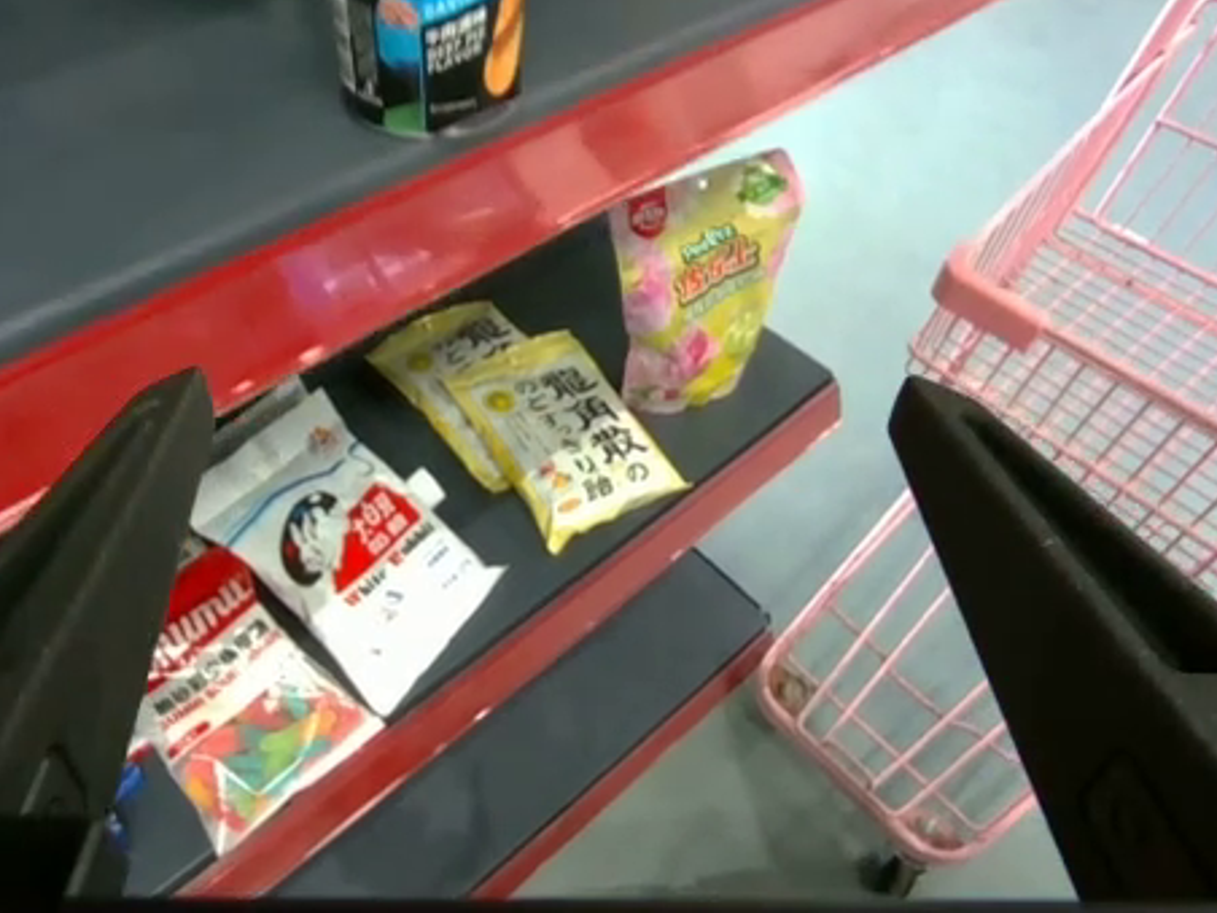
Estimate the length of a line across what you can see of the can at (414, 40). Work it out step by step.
Physical size ≈ 6.1 cm
Endpoints: (337, 40), (520, 40)
Size in pixels = 520 − 337 = 183 px
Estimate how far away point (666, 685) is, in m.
1.037
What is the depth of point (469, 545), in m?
0.691
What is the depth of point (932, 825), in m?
0.978
